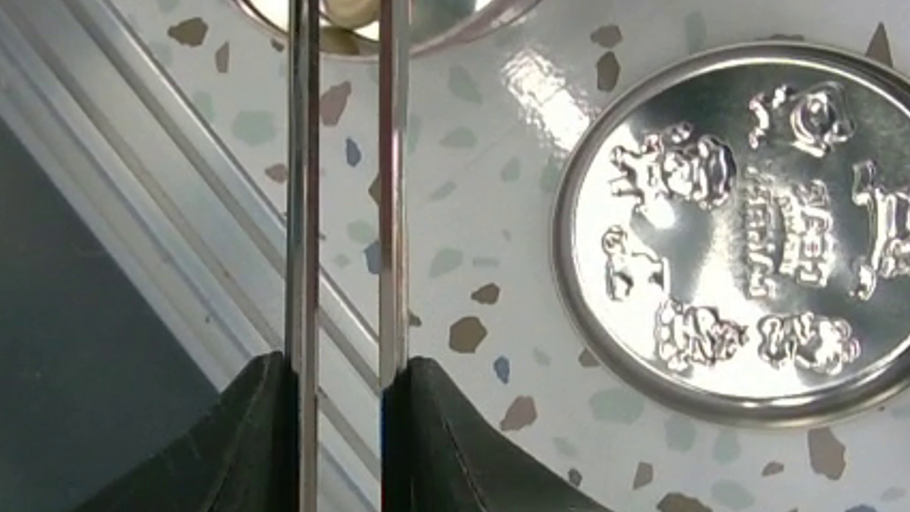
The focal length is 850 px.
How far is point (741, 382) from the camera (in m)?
0.311
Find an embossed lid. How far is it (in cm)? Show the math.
Position in the image: (774, 230)
Opposite edges: (774, 43), (774, 425)
Apparent span = 425 - 43 = 382 px
True span ~ 13.6 cm
Distance from the camera = focal length * true span / apparent span = 850 * 13.6 / 382 = 30.3 cm
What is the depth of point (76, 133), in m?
0.405
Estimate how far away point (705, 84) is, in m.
0.287
